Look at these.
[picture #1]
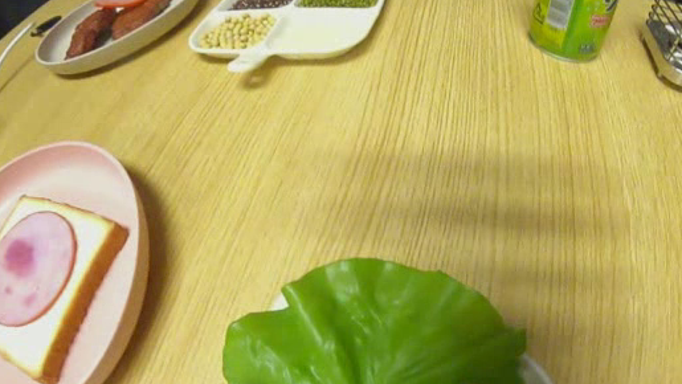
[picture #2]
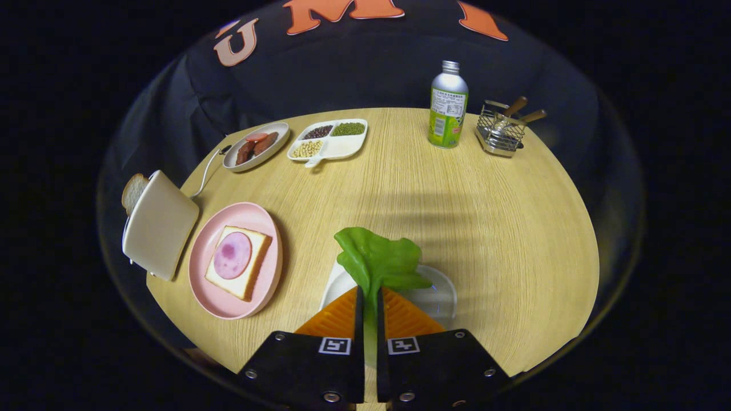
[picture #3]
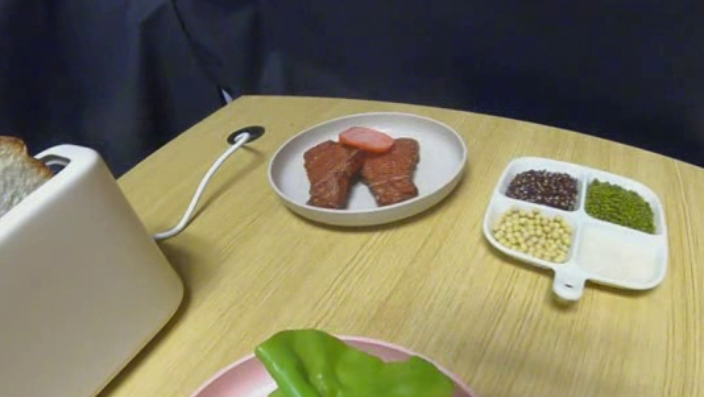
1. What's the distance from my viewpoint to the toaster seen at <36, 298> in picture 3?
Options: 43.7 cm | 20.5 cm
20.5 cm
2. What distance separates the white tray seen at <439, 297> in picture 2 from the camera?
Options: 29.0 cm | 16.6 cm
16.6 cm
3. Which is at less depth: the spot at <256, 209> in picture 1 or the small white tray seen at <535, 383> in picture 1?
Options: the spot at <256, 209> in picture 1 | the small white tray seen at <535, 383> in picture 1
the small white tray seen at <535, 383> in picture 1
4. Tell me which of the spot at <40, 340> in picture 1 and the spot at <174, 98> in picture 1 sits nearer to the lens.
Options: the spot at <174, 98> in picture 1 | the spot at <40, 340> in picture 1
the spot at <40, 340> in picture 1
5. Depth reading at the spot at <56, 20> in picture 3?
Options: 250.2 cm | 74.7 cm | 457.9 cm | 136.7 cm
74.7 cm
